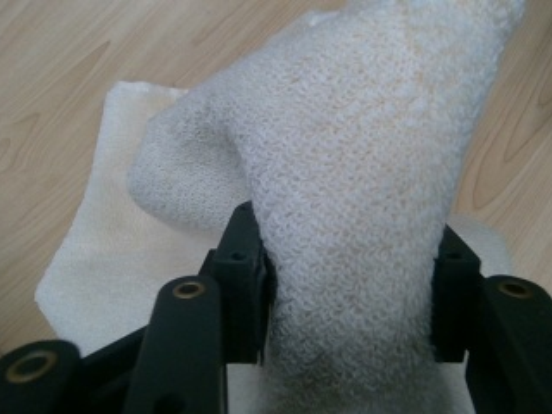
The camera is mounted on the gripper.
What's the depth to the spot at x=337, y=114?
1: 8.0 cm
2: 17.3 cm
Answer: 1
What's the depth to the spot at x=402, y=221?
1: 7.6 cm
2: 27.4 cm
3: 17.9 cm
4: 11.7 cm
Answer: 1
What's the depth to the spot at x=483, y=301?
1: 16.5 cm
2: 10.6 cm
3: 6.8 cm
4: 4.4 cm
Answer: 3
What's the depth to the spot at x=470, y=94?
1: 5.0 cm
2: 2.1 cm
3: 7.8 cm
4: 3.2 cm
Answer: 3
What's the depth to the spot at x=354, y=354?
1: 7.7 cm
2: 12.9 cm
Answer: 1
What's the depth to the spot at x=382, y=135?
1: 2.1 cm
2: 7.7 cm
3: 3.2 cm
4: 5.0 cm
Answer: 2
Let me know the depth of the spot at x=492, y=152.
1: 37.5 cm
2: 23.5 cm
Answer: 2
